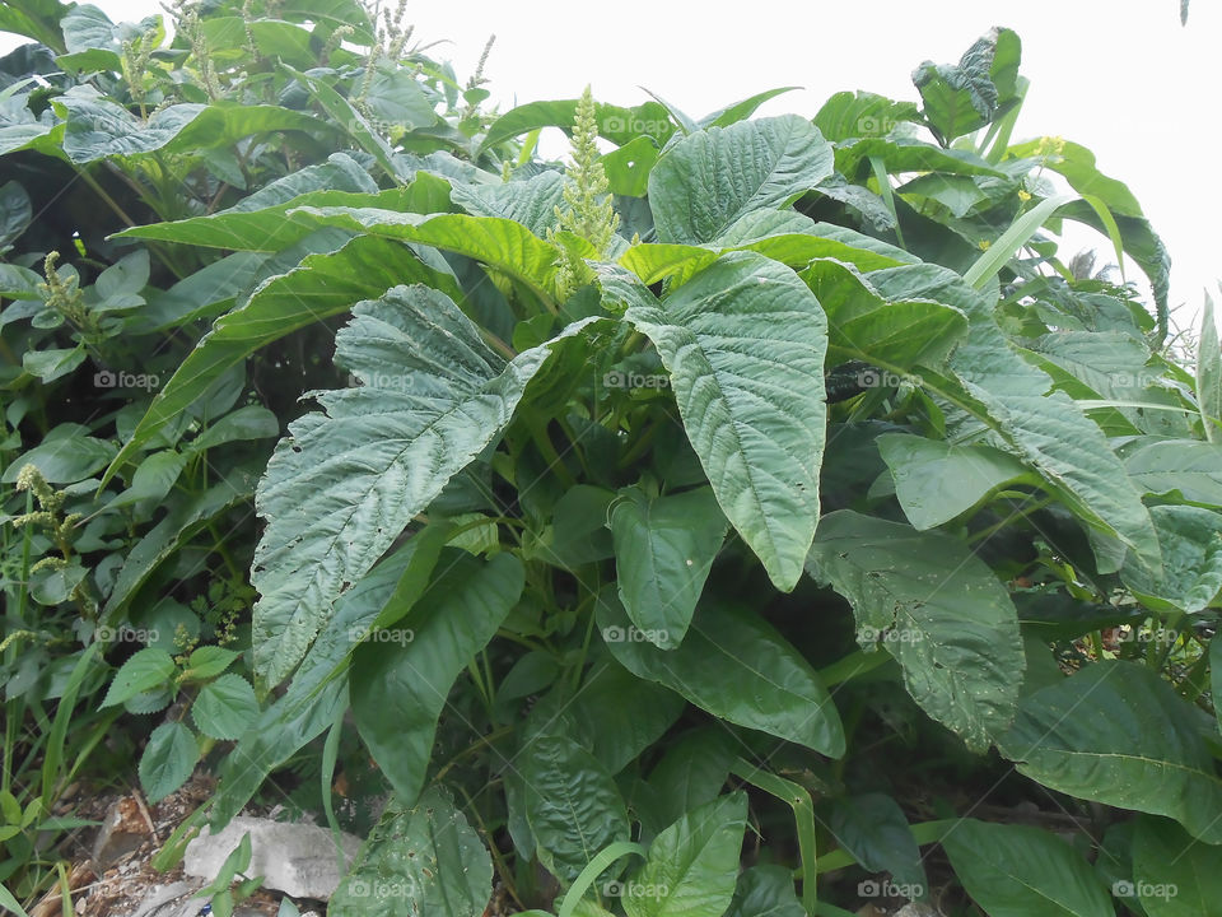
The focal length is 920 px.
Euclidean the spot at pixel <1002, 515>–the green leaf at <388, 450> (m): 0.415
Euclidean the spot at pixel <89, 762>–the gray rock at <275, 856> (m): 0.272
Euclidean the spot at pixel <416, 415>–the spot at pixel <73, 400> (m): 0.636
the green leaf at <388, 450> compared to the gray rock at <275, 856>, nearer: green leaf
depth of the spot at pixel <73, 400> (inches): 37.2
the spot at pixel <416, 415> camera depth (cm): 49.6
